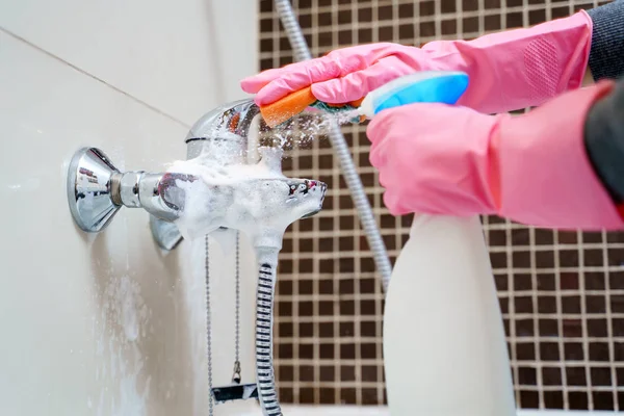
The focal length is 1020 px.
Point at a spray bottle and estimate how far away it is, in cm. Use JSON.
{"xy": [433, 287], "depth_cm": 68.0}
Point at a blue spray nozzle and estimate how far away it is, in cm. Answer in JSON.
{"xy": [417, 91], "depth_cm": 68.7}
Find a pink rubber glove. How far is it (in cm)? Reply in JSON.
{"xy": [482, 58], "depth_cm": 82.6}
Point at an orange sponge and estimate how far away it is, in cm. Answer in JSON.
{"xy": [295, 106], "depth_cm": 80.3}
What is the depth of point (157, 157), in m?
0.890
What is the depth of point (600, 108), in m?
0.575
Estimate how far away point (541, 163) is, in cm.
59.9
